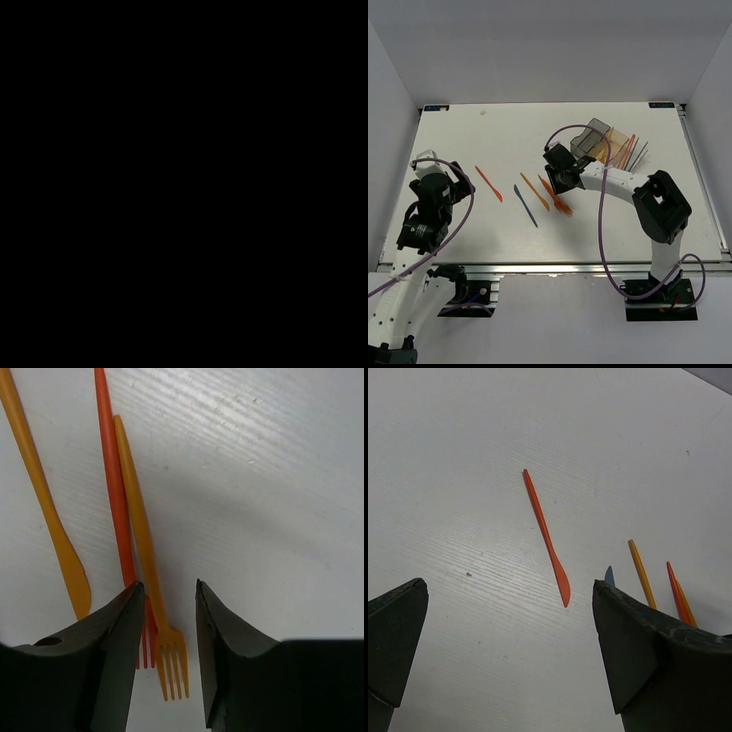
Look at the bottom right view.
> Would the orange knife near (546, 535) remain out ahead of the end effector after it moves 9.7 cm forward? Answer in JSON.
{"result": true}
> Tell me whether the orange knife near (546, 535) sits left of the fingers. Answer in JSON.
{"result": false}
